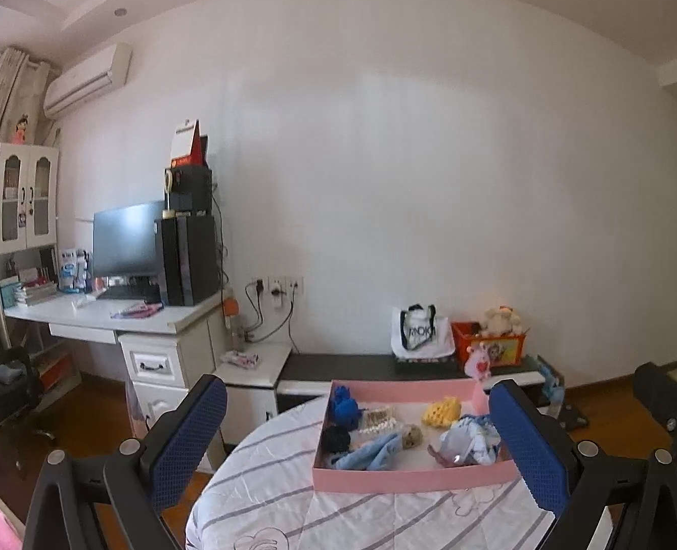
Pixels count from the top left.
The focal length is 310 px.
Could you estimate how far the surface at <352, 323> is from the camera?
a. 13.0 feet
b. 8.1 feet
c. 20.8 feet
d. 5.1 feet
d
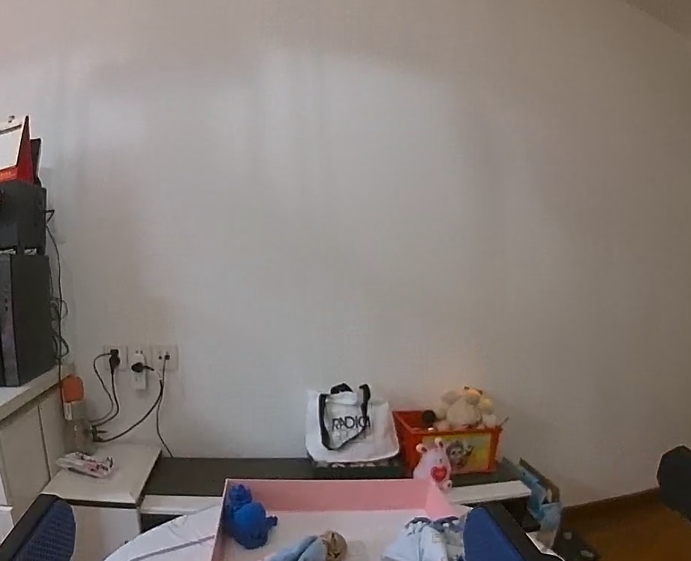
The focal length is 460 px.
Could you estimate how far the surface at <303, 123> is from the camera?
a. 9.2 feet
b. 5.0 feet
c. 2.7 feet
b
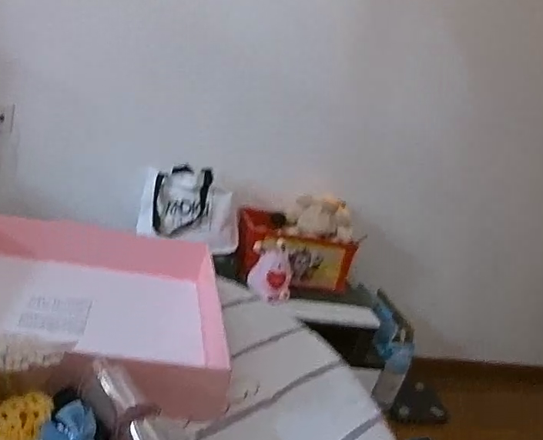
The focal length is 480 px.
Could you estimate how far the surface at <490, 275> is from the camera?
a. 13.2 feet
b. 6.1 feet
b
